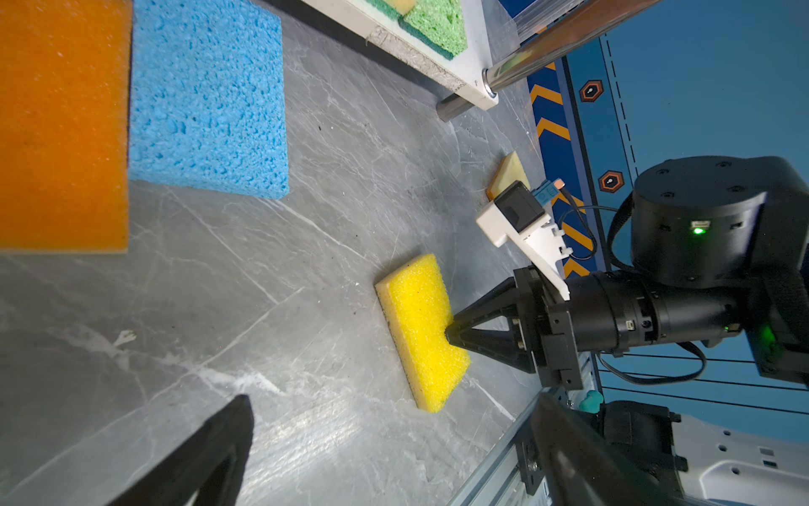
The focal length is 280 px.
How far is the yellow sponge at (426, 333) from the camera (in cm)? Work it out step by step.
True size ≈ 12.2 cm
Opposite edges: (402, 265), (449, 397)
Apparent size = sqrt((449 - 402)^2 + (397 - 265)^2) = 140 px
Distance from the camera = focal length * true size / apparent size = 280 * 12.2 / 140 = 24.4 cm
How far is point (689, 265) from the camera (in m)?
0.177
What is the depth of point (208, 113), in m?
0.158
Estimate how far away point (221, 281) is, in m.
0.163
